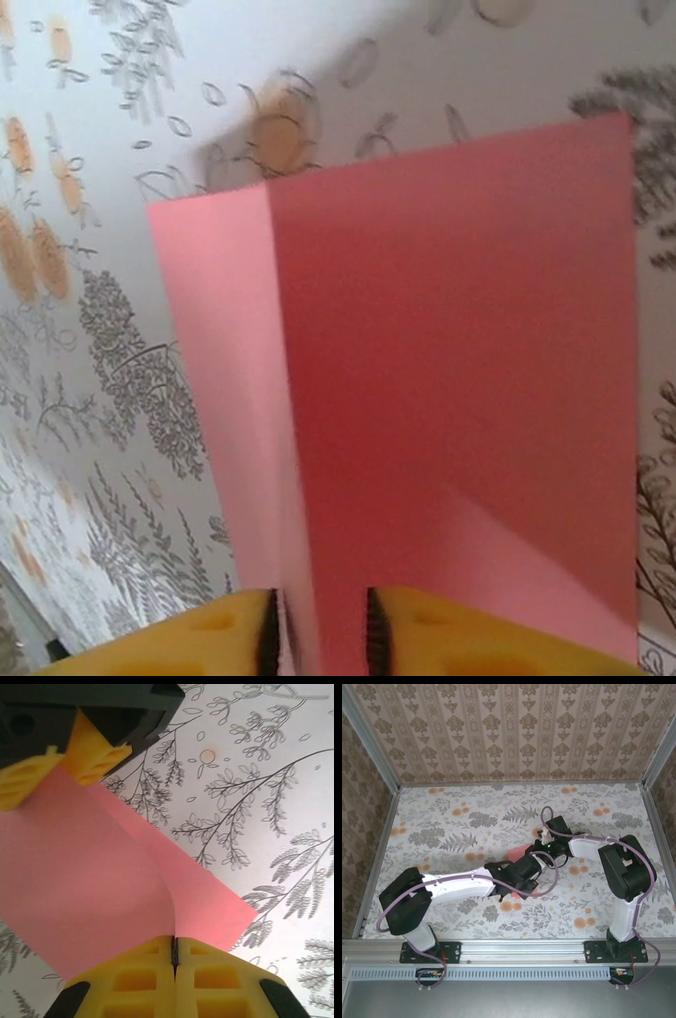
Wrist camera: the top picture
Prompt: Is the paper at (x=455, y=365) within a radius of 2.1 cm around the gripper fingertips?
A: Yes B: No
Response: B

